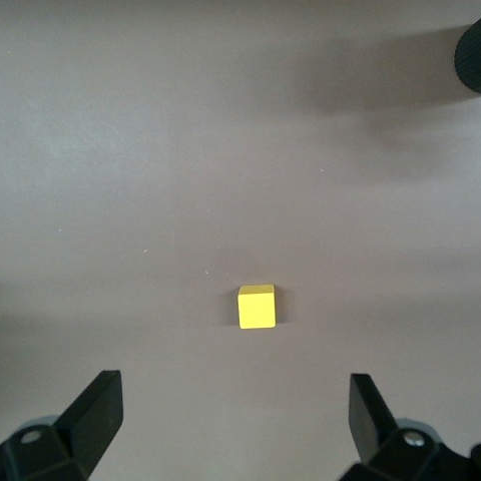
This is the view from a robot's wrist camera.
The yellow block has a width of 1.9 in.
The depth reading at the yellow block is 20.7 in.
